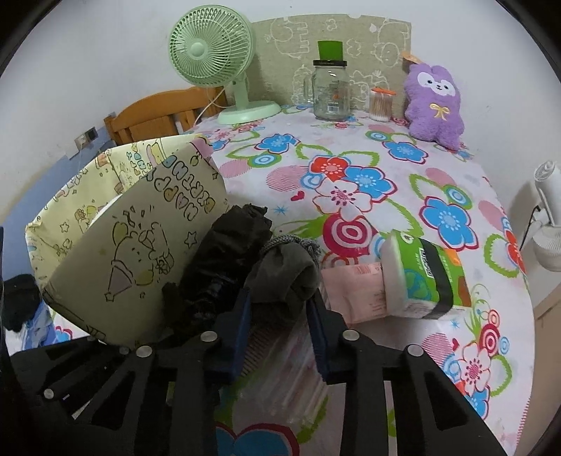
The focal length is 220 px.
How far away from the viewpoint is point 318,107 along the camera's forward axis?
0.394 metres

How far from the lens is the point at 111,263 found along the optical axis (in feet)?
0.294

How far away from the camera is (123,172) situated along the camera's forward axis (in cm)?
20.7

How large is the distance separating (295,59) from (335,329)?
633 mm

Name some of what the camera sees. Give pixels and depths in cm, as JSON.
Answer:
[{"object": "pink packet", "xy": [354, 291], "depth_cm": 13.1}, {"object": "purple plush toy", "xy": [435, 102], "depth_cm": 27.5}, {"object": "crumpled black garment", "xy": [224, 256], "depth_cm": 13.6}, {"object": "cartoon-printed fabric bin", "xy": [140, 263], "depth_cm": 10.9}, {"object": "green tissue pack", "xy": [424, 281], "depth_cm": 10.9}, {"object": "grey sock", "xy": [284, 277], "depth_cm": 10.6}]

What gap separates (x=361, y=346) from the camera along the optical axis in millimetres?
70

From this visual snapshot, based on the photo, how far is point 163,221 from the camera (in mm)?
119

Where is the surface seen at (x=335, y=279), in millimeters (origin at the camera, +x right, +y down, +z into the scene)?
(39, 27, 144)

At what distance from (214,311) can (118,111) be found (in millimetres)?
1367

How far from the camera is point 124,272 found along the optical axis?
3.88 inches

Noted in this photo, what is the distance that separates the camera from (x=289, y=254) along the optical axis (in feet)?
0.380

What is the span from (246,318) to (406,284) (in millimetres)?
91

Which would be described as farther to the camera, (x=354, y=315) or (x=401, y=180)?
(x=401, y=180)

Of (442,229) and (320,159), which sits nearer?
(442,229)

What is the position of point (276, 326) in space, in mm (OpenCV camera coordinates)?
(-1, 58, 139)

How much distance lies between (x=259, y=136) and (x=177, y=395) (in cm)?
41.1

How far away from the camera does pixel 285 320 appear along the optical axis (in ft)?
0.365

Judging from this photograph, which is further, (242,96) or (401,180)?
(242,96)
